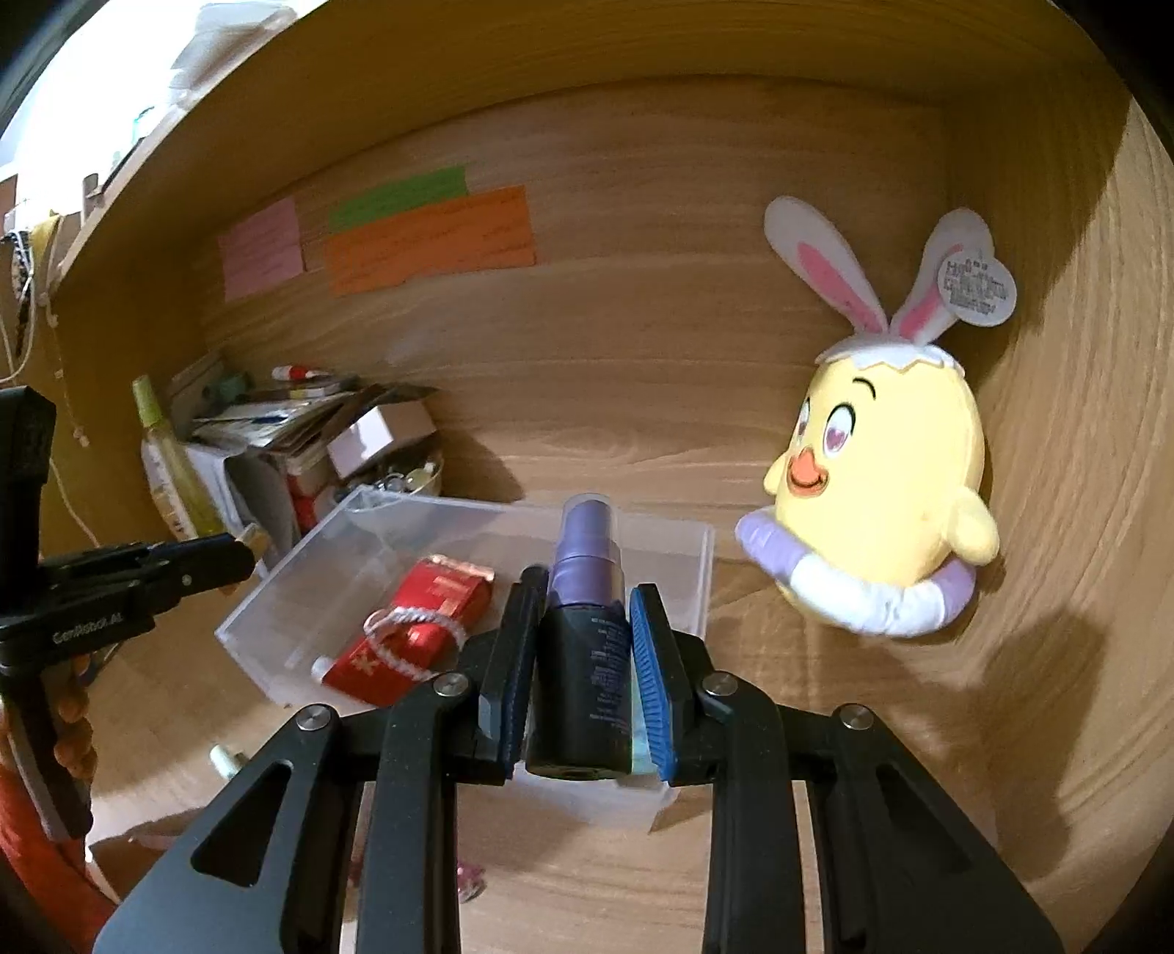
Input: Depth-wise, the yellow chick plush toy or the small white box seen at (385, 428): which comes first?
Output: It looks like the yellow chick plush toy is nearer.
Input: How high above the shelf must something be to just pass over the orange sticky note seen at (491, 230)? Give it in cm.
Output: It reaches 26.5 cm.
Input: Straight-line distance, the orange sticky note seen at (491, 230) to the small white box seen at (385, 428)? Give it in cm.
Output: Roughly 17.8 cm in a straight line.
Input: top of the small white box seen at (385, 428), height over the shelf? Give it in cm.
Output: Its top is 11.7 cm up.
